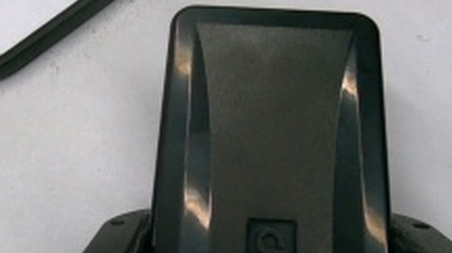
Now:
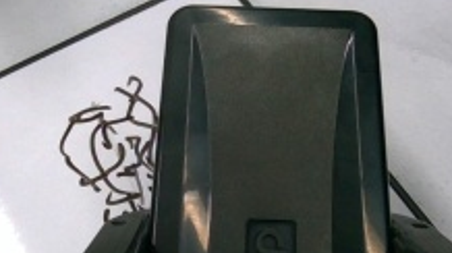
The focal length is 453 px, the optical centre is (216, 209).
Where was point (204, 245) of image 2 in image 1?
moved
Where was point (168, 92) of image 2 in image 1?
on the gripper
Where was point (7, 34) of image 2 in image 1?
out of view
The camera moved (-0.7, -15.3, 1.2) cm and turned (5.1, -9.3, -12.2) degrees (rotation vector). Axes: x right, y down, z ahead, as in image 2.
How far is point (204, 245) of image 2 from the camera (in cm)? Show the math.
Same point in image 1: it moved, so can't triangulate
Depth by eye ≈ 7.8 cm
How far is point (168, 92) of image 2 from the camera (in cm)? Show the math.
Same point in image 1: it moves with the camera, so can't triangulate
Depth by eye ≈ 8.6 cm
